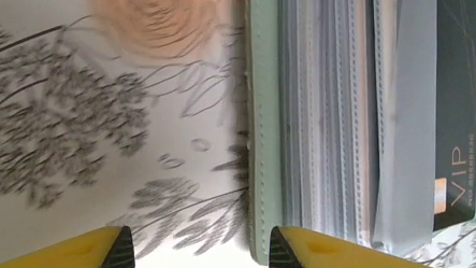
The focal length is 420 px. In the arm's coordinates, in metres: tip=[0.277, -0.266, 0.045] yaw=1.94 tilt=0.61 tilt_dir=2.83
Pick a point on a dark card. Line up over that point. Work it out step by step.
Dark card: pixel (453, 103)
Where the gripper would land: (157, 211)
Offset right in the image ≈ 0.095 m
Offset up in the image ≈ 0.030 m
Image right, in the arm's axes = (cos(yaw), sin(yaw)) = (cos(1.94), sin(1.94)) = (-0.361, 0.933)
Image up, in the arm's axes = (-sin(yaw), cos(yaw)) = (-0.933, -0.361)
Move = offset right * image right + offset up * image up = 0.095 * (-0.361, 0.933) + 0.030 * (-0.933, -0.361) = (-0.062, 0.078) m
Goal = tip + move = (0.277, -0.266) + (-0.062, 0.078) = (0.215, -0.188) m
Distance to move = sqrt((-0.062)^2 + 0.078^2) = 0.100 m
Lined up already (within 0.02 m)? 0.100 >= 0.02, so no
